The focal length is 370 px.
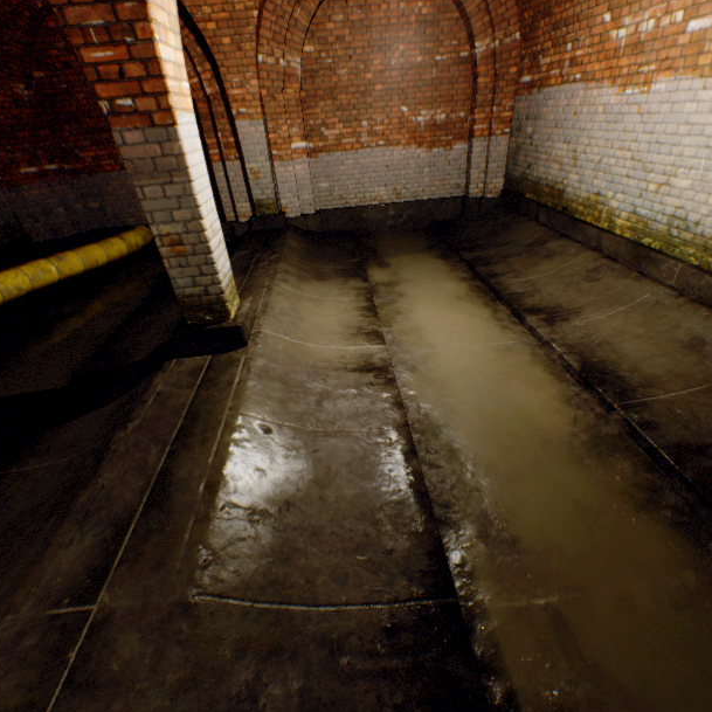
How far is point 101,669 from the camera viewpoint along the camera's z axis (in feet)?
4.93

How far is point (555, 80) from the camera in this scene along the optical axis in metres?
5.51

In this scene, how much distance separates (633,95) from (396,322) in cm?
367

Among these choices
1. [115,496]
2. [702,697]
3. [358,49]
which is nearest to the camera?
[702,697]

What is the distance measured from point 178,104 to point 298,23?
4949mm

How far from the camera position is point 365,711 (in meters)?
1.57

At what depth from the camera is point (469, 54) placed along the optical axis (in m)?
6.67

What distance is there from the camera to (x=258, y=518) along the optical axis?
7.09 ft

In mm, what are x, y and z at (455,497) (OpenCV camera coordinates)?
(677, 967, 2567)

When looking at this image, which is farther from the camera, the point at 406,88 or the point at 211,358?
the point at 406,88

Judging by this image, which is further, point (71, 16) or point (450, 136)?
point (450, 136)

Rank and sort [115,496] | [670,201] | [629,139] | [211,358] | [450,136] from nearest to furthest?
1. [115,496]
2. [211,358]
3. [670,201]
4. [629,139]
5. [450,136]

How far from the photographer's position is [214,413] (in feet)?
9.07

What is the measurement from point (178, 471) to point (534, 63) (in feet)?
25.1

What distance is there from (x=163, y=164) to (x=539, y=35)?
20.5ft

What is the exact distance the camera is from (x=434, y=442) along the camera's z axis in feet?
9.83

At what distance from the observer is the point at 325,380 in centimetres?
348

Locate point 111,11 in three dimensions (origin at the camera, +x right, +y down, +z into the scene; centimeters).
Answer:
(-148, -209, 225)

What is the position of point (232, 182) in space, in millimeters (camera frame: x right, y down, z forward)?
(-2374, -3307, 7119)

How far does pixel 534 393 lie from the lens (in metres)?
3.39

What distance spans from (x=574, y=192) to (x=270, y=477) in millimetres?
5750

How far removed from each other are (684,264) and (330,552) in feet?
14.2

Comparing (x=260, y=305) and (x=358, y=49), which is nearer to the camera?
(x=260, y=305)
